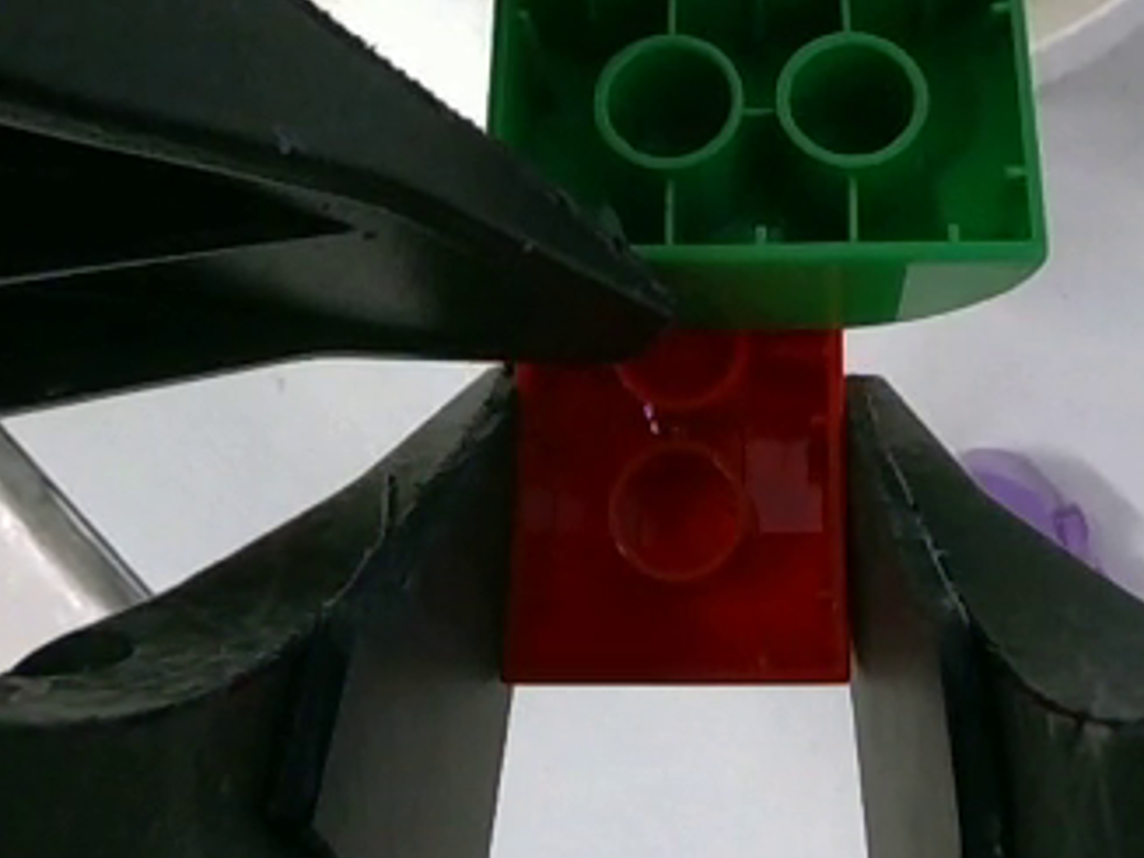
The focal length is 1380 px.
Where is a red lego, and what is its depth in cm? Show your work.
Pixel: (680, 544)
Endpoints: (676, 334), (676, 681)
Apparent span = 681 - 334 = 347 px
Real span: about 3.2 cm
Distance = focal length * real span / apparent span = 1380 * 3.2 / 347 = 12.7 cm
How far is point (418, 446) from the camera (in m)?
0.120
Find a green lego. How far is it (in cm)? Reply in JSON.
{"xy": [795, 117], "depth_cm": 12.2}
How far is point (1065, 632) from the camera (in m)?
0.079
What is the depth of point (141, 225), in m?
0.086
